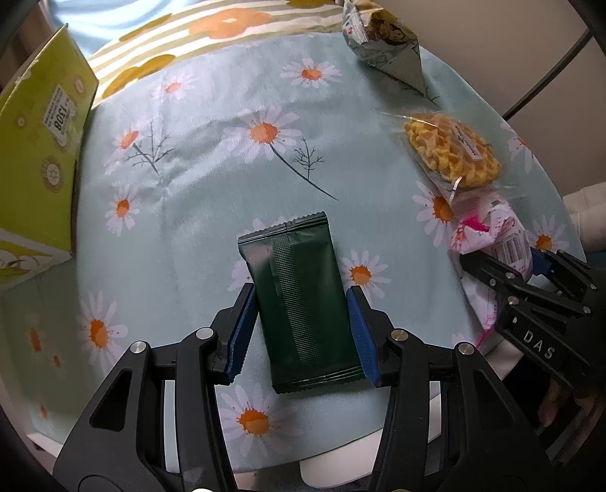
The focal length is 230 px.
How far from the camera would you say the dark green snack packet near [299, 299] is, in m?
0.113 m

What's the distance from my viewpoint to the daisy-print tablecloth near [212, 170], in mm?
157 mm

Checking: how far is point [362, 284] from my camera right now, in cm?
14.0 cm

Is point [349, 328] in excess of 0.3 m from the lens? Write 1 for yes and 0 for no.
0

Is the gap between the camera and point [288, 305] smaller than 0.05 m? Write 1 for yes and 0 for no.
0

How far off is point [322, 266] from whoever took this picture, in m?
0.120 m

